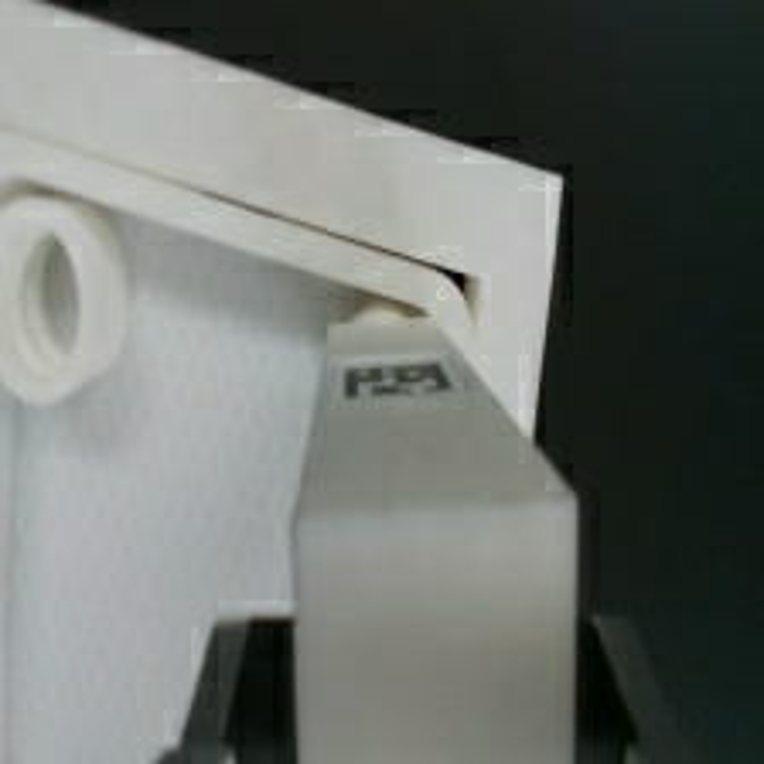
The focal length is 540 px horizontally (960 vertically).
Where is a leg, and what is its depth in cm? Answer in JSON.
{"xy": [428, 530], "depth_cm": 6.5}
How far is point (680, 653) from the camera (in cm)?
20.1
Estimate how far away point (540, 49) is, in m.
0.18
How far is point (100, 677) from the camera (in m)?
0.19
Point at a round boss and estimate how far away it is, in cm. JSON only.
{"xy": [42, 291], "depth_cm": 17.2}
